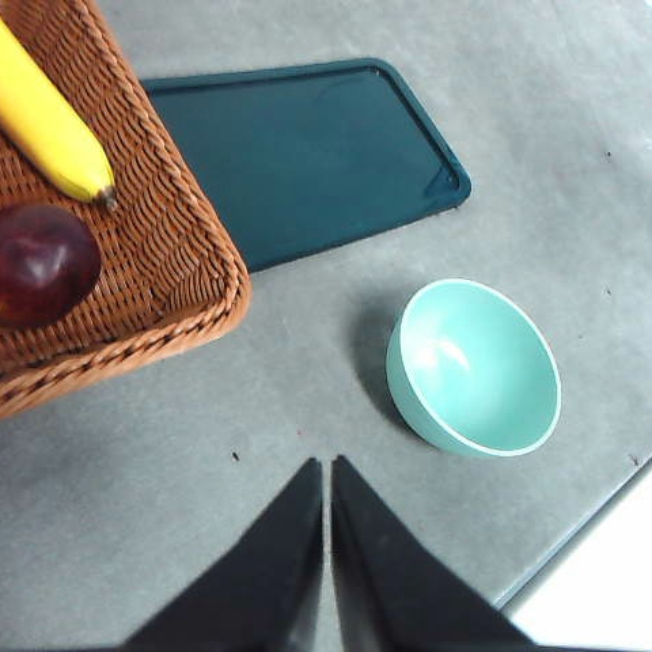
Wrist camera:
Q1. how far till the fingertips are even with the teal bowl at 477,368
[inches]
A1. Around 12.1in.

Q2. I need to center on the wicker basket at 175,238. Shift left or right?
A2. Left.

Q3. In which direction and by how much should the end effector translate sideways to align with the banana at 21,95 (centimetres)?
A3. Left: 17.1cm.

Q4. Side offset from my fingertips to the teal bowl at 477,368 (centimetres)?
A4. Right: 10.8cm.

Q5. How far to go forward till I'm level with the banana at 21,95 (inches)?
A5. Around 10.2in.

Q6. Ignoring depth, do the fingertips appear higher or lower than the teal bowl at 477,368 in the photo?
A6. Lower.

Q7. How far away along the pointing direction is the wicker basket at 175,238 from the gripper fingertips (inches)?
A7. Around 9.6in.

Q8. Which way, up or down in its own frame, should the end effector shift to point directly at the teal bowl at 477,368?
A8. Down.

